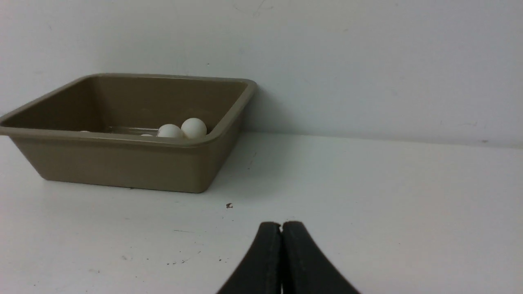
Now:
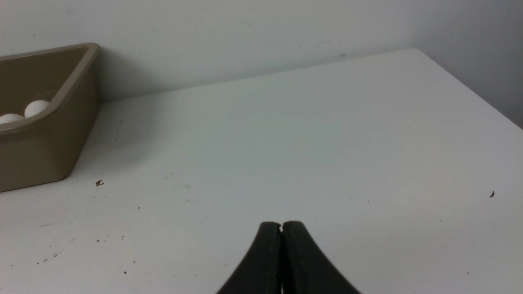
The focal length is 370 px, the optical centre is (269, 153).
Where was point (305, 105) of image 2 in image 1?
[438, 185]
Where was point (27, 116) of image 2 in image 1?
[185, 130]
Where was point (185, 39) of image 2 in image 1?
[331, 93]
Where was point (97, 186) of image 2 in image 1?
[227, 208]
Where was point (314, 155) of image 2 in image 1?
[440, 243]
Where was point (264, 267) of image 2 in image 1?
on the gripper
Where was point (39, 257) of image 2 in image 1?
[169, 258]
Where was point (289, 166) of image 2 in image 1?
[411, 246]
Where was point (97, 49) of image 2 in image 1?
[255, 87]
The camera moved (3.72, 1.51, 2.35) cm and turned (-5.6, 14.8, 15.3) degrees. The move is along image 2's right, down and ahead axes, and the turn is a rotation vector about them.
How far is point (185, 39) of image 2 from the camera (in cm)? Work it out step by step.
Same point in image 1: (331, 93)
Lens distortion: small
With the camera's turn undone = (331, 93) rotated by (5.6, -14.8, -15.3) degrees = (213, 54)
Disparity in x = 213 - 185 = 28 px
Pixels from centre = 213 - 269 = -56 px
Depth = (focal length * move right - pixels from centre * move ahead) / disparity = (370 * 3.72 - (-56) * 2.35) / 28 = (1376.4 - (-131.6)) / 28 = 1508 / 28 = 53.9 cm
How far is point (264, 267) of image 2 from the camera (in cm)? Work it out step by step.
Same point in image 1: it moves with the camera, so can't triangulate
Depth by eye ≈ 8.7 cm
